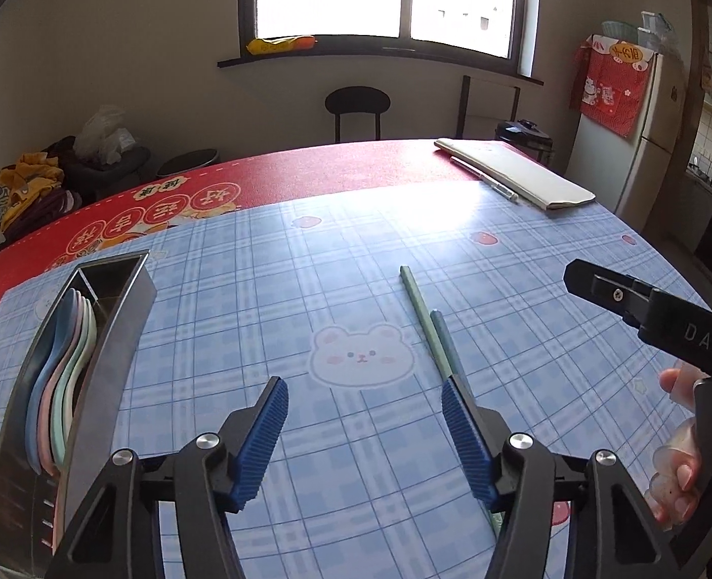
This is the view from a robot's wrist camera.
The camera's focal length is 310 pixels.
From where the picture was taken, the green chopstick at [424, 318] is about 0.210 m away.
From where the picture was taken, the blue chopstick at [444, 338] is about 0.196 m away.
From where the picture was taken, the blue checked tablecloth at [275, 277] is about 0.250 m away.
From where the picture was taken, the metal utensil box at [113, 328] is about 0.158 m away.
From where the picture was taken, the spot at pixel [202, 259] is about 0.269 m away.
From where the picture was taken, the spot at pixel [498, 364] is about 0.187 m away.
